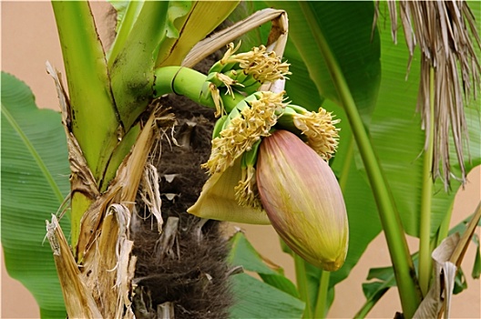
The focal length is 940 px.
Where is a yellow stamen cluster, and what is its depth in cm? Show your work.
Pixel: (244, 130)
Edges: (209, 170), (281, 92)
Size in the image = √((281 - 209)² + (170 - 92)²) = 106 px
Physical size ≈ 17.4 cm
Distance from the camera = focal length · physical size / size in the image = 940 · 17.4 / 106 = 154.3 cm
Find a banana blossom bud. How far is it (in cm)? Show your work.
Pixel: (303, 200)
Edges: (272, 134), (336, 269)
Size in the image = √((336 - 272)² + (269 - 134)²) = 149 px
Physical size ≈ 23.7 cm
Distance from the camera = focal length · physical size / size in the image = 940 · 23.7 / 149 = 149.5 cm
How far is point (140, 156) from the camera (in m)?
1.793
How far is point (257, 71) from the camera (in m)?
1.594
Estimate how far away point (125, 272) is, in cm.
172.8
